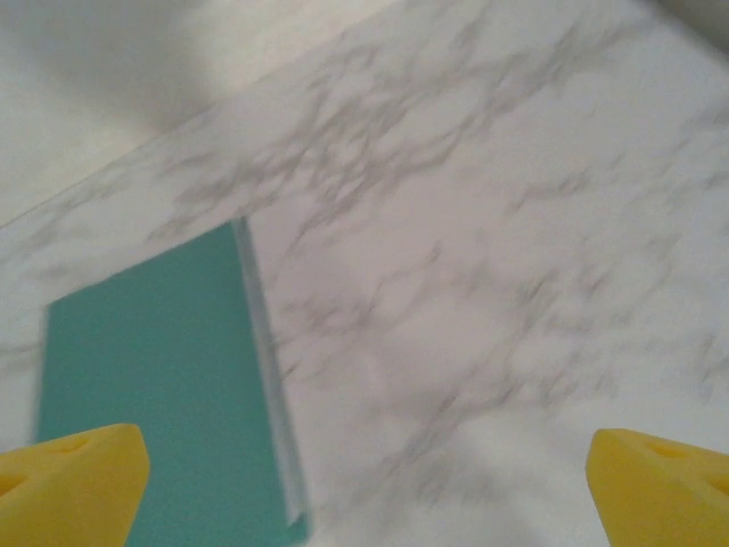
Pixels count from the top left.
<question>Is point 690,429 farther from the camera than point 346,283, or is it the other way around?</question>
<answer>point 346,283</answer>
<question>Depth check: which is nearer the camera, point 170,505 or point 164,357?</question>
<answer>point 170,505</answer>
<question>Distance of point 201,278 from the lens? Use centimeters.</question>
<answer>44.5</answer>
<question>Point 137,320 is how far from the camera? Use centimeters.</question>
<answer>45.0</answer>
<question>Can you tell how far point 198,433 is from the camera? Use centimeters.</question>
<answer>36.9</answer>
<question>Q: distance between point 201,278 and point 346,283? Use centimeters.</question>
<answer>15.9</answer>
